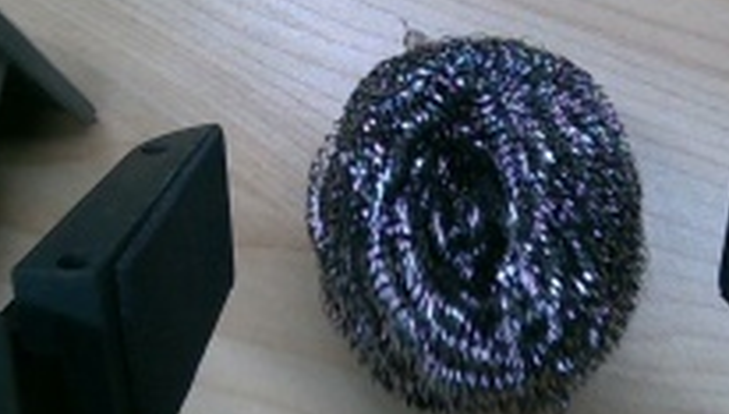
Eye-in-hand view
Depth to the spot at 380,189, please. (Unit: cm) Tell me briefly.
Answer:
12.6 centimetres.
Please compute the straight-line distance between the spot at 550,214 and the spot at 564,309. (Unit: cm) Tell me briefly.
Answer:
1.5 centimetres
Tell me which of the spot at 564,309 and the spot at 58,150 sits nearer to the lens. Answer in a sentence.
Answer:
The spot at 564,309 is in front.
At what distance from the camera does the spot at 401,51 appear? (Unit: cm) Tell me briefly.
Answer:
Maybe 17.3 centimetres.
